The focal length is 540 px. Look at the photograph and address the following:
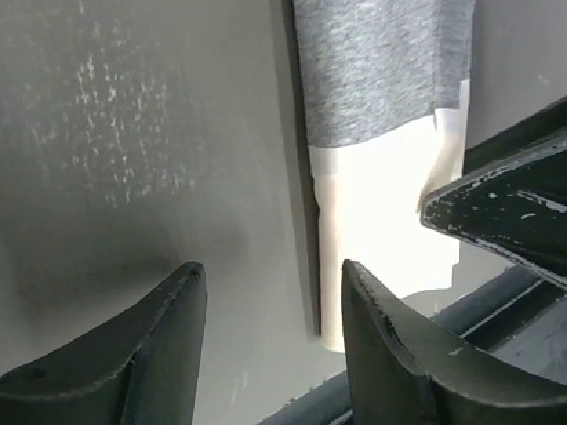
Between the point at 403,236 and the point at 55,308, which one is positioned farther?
the point at 403,236

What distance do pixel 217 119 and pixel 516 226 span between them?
0.340 ft

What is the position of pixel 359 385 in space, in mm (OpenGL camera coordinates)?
(16, -37, -118)

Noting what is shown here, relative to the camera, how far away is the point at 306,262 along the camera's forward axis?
0.185 meters

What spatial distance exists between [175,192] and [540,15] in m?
0.202

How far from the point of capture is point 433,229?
7.79 inches

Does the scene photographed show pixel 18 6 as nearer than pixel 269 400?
Yes

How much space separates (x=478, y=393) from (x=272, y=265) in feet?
0.379

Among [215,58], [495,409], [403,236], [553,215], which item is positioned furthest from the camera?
[403,236]

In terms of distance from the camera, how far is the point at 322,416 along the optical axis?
21.9 centimetres

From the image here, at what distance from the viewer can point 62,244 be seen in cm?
13.0

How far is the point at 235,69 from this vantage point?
0.497 feet

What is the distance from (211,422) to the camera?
0.172 m

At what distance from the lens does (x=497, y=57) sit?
23.5 cm

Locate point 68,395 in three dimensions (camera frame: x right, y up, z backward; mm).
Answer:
(-23, -20, -57)

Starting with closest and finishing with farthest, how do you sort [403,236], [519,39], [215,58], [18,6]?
[18,6], [215,58], [403,236], [519,39]

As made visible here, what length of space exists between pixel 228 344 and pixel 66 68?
0.309 feet

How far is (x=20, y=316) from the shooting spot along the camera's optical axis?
0.126 meters

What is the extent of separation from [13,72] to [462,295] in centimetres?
21.1

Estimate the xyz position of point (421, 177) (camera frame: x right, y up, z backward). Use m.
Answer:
(0.049, 0.012, -0.191)

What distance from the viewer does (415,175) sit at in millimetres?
189

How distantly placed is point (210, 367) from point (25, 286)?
0.064m

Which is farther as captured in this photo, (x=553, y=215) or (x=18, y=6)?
(x=553, y=215)
